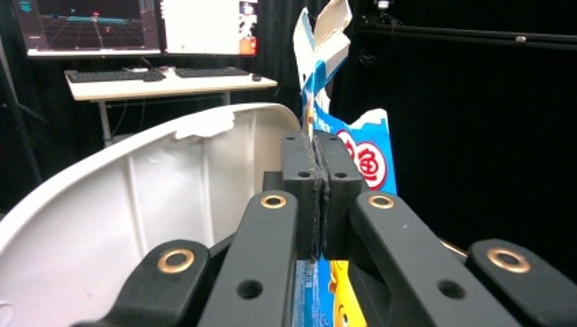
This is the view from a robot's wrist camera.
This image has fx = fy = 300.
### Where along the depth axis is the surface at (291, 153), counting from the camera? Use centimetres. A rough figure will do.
From the viewpoint of this photo, the surface at (291, 153) is 10 cm away.

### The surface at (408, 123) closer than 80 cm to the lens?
no

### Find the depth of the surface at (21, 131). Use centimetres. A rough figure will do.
The surface at (21, 131) has a depth from the camera of 113 cm.

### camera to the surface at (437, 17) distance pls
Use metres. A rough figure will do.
From the viewpoint of this photo, the surface at (437, 17) is 1.12 m away.

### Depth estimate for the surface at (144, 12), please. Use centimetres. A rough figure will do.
The estimated depth of the surface at (144, 12) from the camera is 162 cm.

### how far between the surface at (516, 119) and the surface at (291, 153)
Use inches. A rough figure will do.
The segment joining the surface at (516, 119) and the surface at (291, 153) has a length of 46 in.

